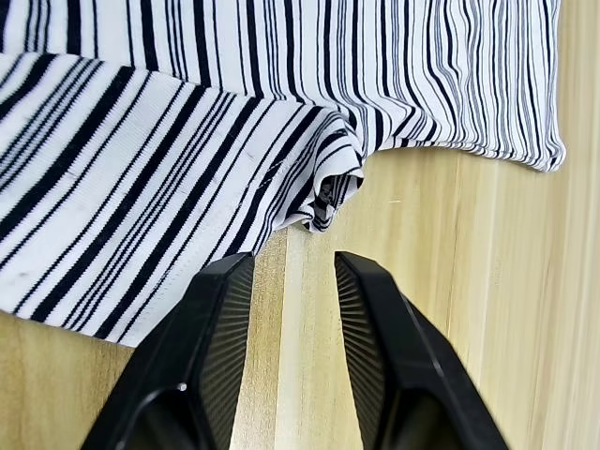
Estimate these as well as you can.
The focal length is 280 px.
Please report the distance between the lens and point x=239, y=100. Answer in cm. 10.9
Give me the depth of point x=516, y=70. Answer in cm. 21.5
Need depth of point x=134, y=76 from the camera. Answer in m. 0.093
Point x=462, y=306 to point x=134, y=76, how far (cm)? 21.8
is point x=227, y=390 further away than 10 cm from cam No
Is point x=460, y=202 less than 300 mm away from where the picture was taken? Yes
